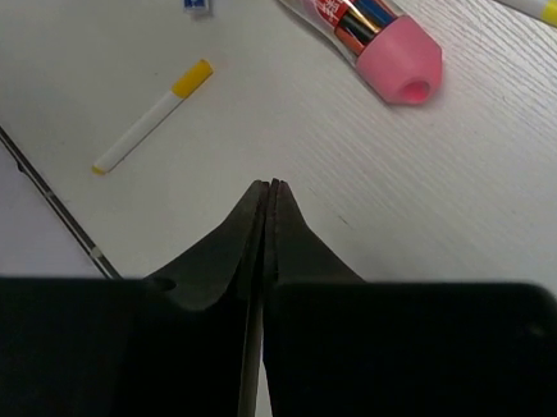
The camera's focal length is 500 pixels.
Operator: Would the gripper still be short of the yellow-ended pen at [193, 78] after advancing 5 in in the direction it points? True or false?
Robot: True.
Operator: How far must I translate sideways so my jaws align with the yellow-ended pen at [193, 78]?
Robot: 2.5 in left.
